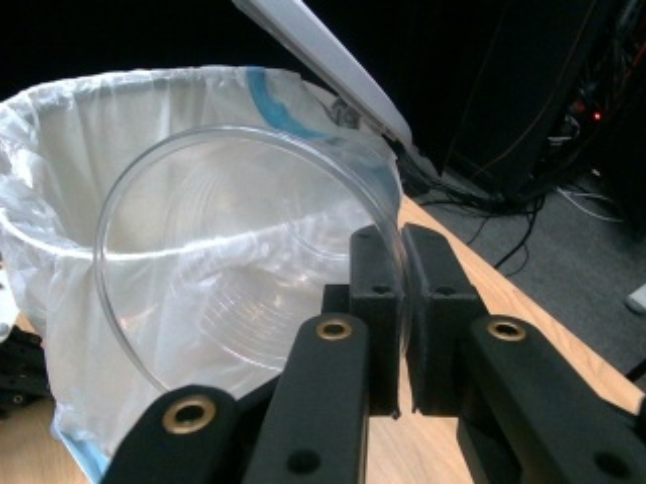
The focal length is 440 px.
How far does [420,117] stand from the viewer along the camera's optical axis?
67.21 inches

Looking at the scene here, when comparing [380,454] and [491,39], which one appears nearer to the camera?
[380,454]

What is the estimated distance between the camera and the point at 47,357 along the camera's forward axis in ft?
0.743

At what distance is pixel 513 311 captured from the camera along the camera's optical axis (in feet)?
1.675

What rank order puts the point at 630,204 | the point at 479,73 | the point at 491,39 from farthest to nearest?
the point at 630,204, the point at 479,73, the point at 491,39

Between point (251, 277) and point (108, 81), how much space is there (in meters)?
0.207

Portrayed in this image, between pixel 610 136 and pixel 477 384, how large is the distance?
218.2 centimetres

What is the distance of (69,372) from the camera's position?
0.230m

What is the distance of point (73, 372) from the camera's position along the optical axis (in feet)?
0.753

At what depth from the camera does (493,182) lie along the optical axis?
1.679 metres

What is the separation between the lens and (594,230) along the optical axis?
172.6 centimetres

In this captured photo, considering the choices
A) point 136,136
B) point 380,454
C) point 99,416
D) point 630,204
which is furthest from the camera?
point 630,204

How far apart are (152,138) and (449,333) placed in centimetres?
31.1

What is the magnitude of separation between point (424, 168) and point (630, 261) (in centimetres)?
87.5

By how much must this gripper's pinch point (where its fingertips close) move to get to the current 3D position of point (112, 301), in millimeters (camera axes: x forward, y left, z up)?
(72, 102, -16)

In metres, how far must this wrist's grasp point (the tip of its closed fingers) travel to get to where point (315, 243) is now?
0.061

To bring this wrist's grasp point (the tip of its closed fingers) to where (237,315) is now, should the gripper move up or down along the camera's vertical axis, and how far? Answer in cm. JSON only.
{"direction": "down", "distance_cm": 2.0}

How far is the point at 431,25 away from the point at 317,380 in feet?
5.242

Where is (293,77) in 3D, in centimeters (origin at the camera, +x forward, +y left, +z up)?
(33.0, 2.1, 12.3)

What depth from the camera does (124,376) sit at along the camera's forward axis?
220mm

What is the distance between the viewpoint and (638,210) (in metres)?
1.534

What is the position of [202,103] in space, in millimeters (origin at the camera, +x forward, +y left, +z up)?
(335, 89, 104)

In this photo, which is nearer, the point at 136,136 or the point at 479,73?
the point at 136,136

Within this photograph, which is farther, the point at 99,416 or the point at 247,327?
the point at 99,416

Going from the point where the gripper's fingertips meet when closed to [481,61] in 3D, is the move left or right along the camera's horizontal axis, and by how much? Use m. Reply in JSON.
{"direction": "right", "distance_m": 0.499}

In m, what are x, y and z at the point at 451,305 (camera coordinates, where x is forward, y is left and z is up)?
(0.077, -0.023, -0.011)

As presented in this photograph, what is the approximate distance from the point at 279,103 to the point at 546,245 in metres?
1.598
